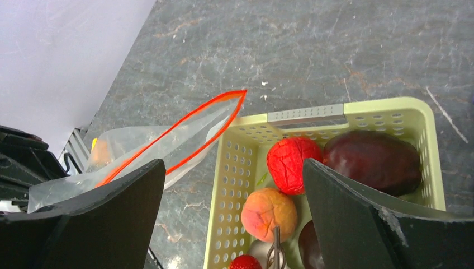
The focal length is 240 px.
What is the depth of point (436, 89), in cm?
25.7
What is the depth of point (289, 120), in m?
0.252
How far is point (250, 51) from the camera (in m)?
0.427
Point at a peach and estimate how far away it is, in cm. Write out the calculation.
Location: (269, 209)
Endpoints: (245, 202), (295, 229)
Span in pixels = √((295 - 245)² + (229 - 202)²) = 57 px
True span ≈ 6.2 cm
Distance = focal length × true span / span in pixels = 240 × 6.2 / 57 = 26.1 cm
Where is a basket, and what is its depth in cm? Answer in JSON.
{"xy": [399, 116], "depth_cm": 20.9}
